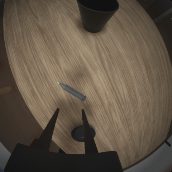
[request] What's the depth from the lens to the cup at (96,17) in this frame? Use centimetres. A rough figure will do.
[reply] 12 cm.
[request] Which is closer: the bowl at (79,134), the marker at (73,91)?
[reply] The marker.
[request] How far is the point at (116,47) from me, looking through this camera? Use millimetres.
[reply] 212 mm.
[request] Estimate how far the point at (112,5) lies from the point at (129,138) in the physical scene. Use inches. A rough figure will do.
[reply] 19 in.
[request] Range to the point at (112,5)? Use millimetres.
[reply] 108 mm.
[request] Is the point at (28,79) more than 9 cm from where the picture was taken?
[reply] Yes.
